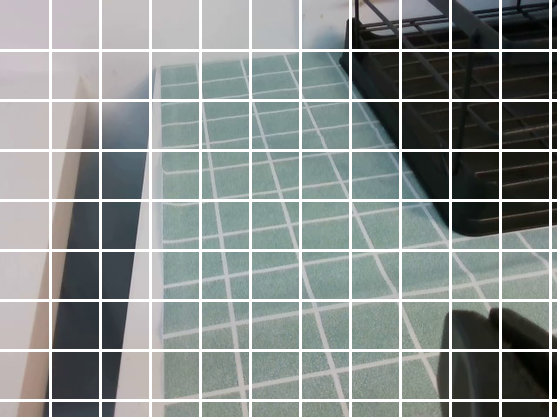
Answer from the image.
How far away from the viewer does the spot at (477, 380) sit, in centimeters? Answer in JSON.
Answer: {"result_cm": 8.6}
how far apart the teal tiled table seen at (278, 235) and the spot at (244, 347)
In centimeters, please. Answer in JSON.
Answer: {"result_cm": 9.5}
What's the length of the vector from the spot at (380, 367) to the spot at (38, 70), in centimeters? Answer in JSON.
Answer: {"result_cm": 52.4}
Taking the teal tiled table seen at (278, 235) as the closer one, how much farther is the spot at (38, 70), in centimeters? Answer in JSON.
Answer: {"result_cm": 24.1}
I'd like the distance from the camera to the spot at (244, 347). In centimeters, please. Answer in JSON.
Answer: {"result_cm": 29.5}
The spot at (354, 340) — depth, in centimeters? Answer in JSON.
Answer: {"result_cm": 29.6}
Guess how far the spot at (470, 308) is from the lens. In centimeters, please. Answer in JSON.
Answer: {"result_cm": 30.9}
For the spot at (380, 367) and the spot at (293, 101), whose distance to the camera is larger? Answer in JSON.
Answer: {"result": "spot at (293, 101)"}
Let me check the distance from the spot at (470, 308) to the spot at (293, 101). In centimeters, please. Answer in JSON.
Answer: {"result_cm": 29.5}
